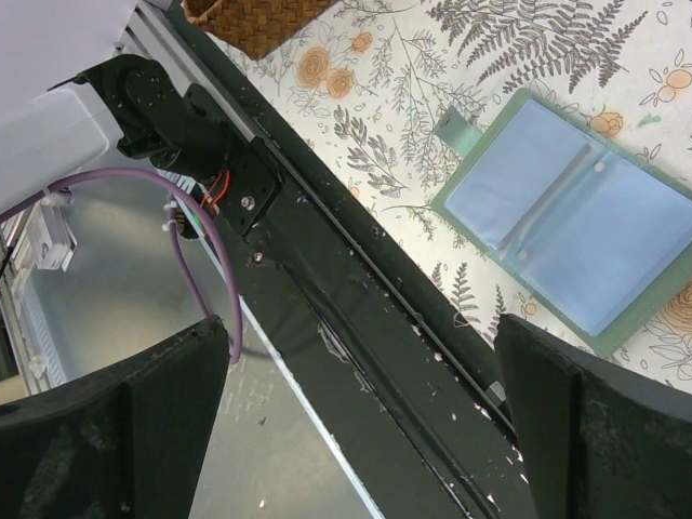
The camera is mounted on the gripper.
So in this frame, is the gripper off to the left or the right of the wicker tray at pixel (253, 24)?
right

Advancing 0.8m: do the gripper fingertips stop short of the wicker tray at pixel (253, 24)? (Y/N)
N

